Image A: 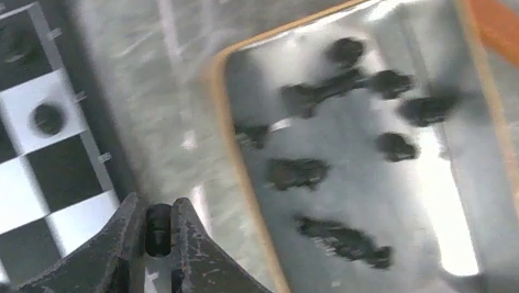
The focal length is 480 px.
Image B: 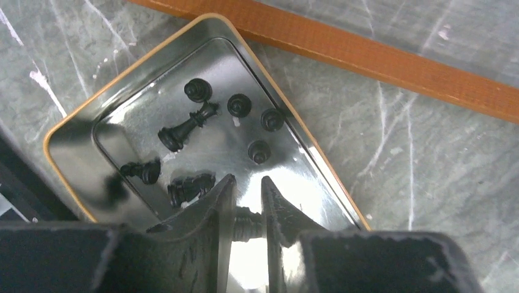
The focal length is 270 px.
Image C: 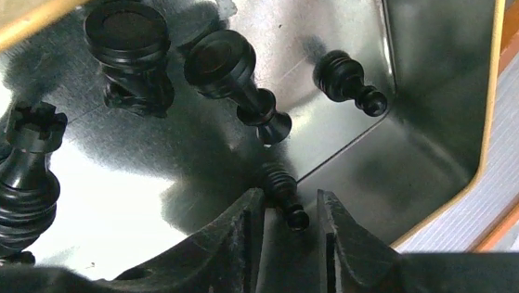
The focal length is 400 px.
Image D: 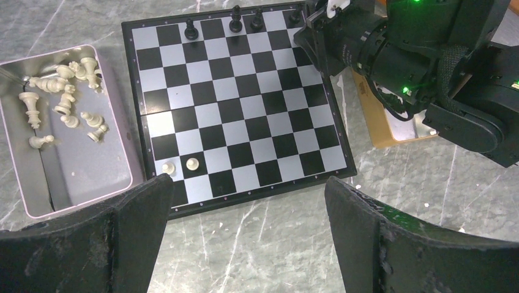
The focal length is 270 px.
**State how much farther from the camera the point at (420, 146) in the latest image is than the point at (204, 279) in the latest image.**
around 7.4 cm

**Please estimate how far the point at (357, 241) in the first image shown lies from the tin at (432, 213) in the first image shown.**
around 5.0 cm

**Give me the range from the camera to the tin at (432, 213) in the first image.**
around 28.5 cm

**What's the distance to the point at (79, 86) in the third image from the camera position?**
around 10.4 cm

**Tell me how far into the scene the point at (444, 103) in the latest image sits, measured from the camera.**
around 20.8 cm

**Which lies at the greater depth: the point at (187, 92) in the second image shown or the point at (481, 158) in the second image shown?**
the point at (481, 158) in the second image shown

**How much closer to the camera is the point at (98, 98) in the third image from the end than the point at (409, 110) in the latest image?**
13.1 cm

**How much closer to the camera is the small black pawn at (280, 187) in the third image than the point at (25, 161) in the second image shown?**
2.9 cm

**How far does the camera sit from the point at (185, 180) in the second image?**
around 18.5 cm

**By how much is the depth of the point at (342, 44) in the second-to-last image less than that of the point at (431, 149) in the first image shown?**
15.0 cm

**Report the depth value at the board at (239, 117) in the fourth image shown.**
around 36.8 cm

